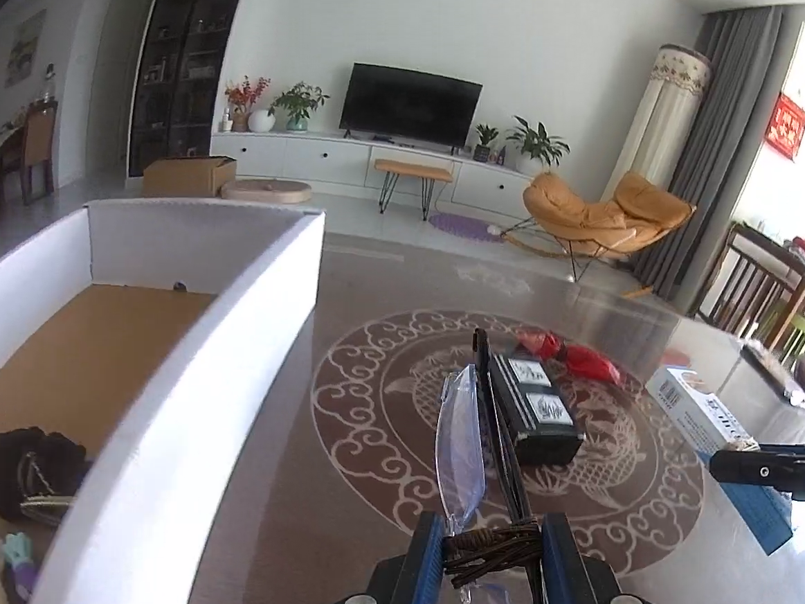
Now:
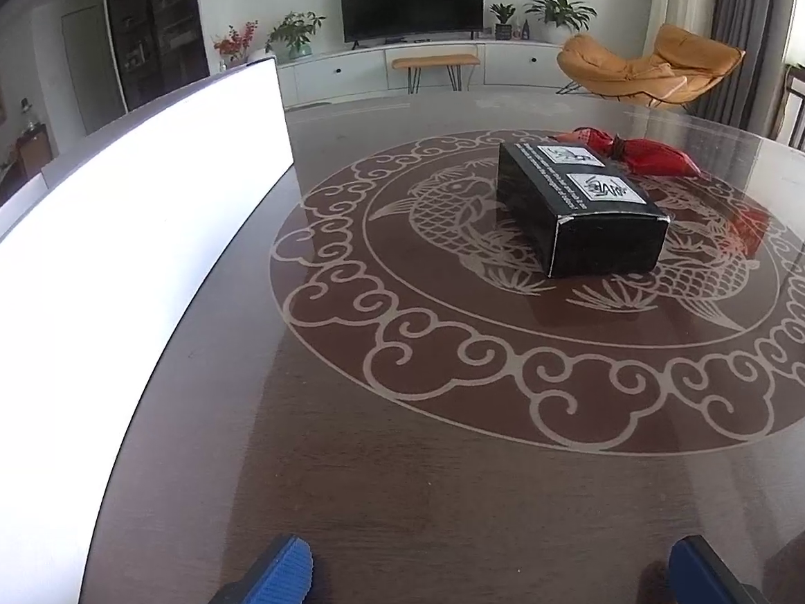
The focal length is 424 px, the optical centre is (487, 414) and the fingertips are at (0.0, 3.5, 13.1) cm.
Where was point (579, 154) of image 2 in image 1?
[535, 371]
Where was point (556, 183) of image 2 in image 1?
[518, 402]
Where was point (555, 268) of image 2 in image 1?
[508, 460]
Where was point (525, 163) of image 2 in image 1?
[499, 378]
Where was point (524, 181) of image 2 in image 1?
[496, 393]
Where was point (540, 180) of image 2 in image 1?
[508, 398]
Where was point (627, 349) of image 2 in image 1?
[545, 519]
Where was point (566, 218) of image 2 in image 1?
[522, 435]
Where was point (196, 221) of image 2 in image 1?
[266, 362]
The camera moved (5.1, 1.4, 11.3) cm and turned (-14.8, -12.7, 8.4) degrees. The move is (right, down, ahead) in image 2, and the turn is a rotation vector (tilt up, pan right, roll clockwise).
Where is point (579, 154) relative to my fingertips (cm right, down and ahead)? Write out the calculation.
Match in image 1: (535, 371)
Lens distortion: too large to triangulate
Estimated depth ≈ 20.5 cm
Right of the camera ≈ 5.2 cm
Down from the camera ≈ -14.8 cm
Offset = (right, down, depth) - fingertips = (5.2, -14.8, 20.5) - (0.0, 3.5, 13.1) = (5.2, -18.3, 7.4) cm
Is that point where the fingertips would close? no
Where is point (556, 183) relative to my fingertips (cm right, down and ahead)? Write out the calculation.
Match in image 1: (518, 402)
Lens distortion: too large to triangulate
Estimated depth ≈ 17.9 cm
Right of the camera ≈ 3.3 cm
Down from the camera ≈ -11.1 cm
Offset = (right, down, depth) - fingertips = (3.3, -11.1, 17.9) - (0.0, 3.5, 13.1) = (3.3, -14.6, 4.8) cm
Is that point where the fingertips would close? no
